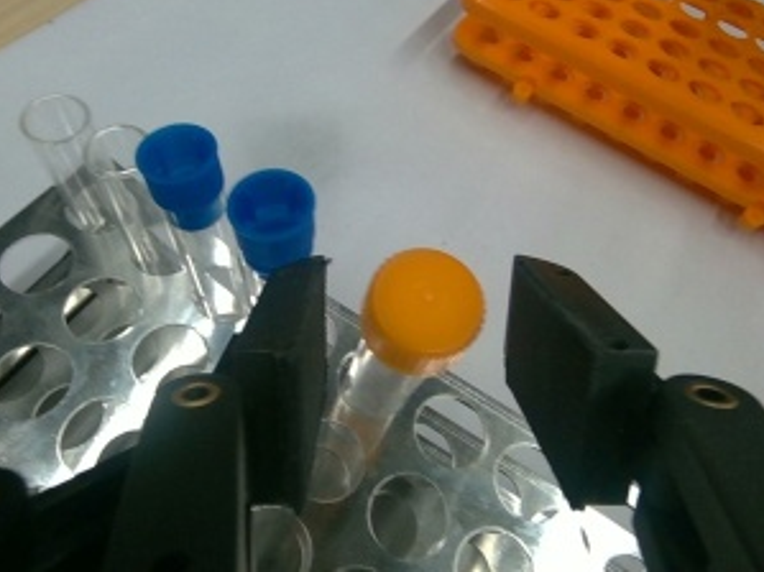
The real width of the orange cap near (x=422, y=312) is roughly 0.8 inches.
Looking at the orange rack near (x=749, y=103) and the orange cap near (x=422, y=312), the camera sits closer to the orange cap.
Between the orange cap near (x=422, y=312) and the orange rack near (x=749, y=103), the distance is 10.6 inches.
